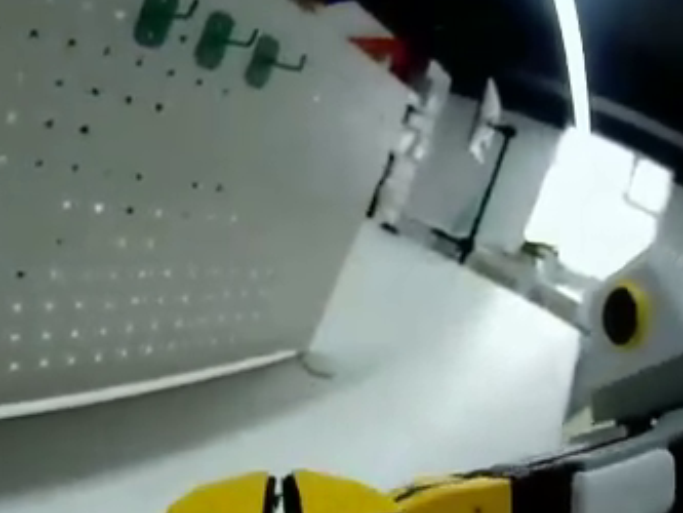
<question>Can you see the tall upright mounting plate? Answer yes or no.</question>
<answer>yes</answer>
